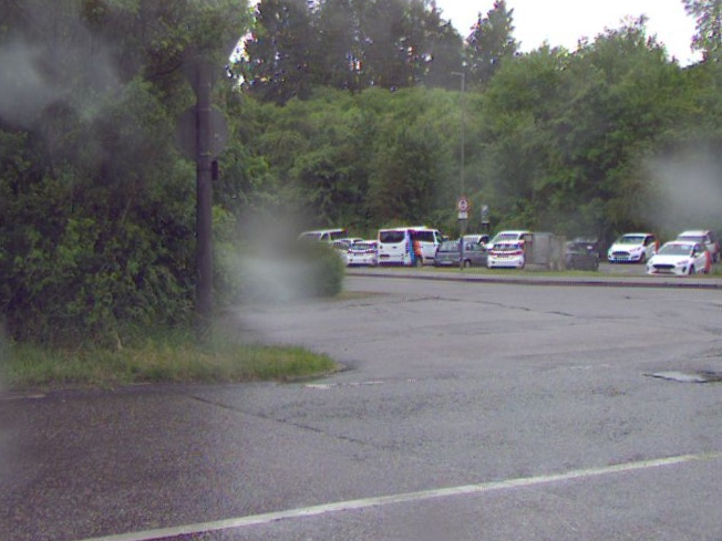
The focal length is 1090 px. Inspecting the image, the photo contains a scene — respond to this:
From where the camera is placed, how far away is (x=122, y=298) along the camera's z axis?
11.3 meters

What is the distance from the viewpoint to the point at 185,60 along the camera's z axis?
35.4ft

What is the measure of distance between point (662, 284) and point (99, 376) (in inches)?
944

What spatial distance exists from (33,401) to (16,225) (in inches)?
73.4

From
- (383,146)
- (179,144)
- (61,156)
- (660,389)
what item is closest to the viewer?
(660,389)

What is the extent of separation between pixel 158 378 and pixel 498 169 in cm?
6380

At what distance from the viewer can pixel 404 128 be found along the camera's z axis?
245 ft

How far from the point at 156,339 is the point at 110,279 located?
854 millimetres

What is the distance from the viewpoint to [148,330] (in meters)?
11.4

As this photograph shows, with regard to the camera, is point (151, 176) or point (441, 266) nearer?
point (151, 176)

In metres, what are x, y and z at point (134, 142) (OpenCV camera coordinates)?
(-2.38, -1.29, 11.22)

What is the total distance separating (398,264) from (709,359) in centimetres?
3418

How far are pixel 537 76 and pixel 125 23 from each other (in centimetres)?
7197

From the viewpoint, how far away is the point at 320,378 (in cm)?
1059

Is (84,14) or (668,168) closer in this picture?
(84,14)

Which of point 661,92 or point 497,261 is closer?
point 497,261

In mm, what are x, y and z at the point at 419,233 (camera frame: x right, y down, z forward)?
(2628, -1713, 54586)

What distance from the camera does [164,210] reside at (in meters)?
12.1

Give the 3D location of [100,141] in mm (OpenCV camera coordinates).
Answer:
(-2802, -1330, 11404)

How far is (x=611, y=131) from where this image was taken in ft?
217

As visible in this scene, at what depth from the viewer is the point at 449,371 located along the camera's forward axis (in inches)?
457

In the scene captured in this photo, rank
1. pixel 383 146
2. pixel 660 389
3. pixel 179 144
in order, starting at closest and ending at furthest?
pixel 660 389
pixel 179 144
pixel 383 146

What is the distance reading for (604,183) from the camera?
67.9 m
